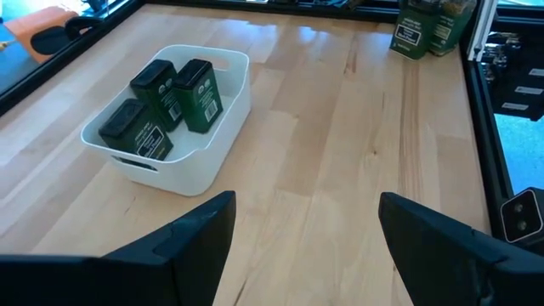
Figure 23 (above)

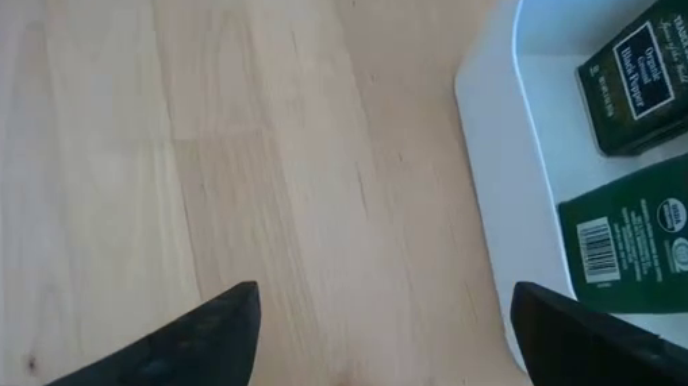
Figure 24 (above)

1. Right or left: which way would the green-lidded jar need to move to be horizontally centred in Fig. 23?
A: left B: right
B
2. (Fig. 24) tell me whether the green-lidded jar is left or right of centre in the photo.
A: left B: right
B
